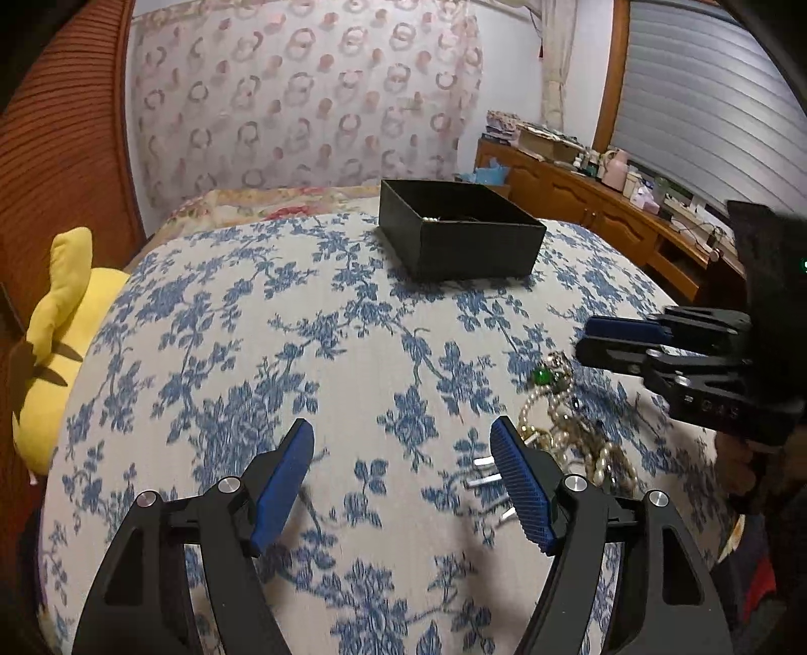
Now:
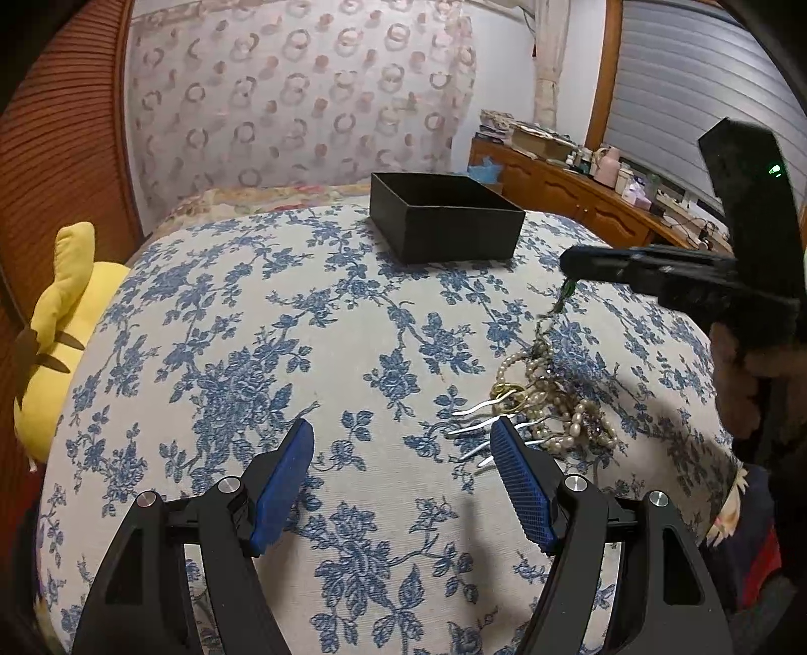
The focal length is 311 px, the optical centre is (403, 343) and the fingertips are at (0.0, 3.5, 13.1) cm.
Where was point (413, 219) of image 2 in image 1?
[428, 235]
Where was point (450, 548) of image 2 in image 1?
[469, 604]
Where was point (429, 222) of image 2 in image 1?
[446, 239]
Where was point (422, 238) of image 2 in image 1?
[438, 255]
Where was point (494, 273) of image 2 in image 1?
[513, 293]
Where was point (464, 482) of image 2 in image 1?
[484, 537]
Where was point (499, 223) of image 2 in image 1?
[519, 239]
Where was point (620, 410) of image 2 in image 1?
[641, 446]
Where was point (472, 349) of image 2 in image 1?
[493, 385]
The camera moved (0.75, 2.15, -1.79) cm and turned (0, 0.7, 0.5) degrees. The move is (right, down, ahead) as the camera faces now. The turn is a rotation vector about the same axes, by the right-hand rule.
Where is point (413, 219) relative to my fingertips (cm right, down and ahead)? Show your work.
Same point in image 1: (428, 235)
Lens distortion: too large to triangulate
Estimated depth ≈ 24.7 cm
Right of the camera ≈ 0.8 cm
Down from the camera ≈ -10.4 cm
Offset = (right, down, depth) − fingertips = (0.8, -10.4, 24.7) − (0.0, 3.5, 13.1) = (0.8, -13.9, 11.6) cm
Would the fingertips close on that exact spot? no
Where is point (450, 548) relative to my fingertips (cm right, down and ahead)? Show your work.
Same point in image 1: (469, 604)
Lens distortion: too large to triangulate
Estimated depth ≈ 11.5 cm
Right of the camera ≈ 2.1 cm
Down from the camera ≈ 9.1 cm
Offset = (right, down, depth) − fingertips = (2.1, 9.1, 11.5) − (0.0, 3.5, 13.1) = (2.1, 5.6, -1.6) cm
Would the fingertips close on that exact spot? no
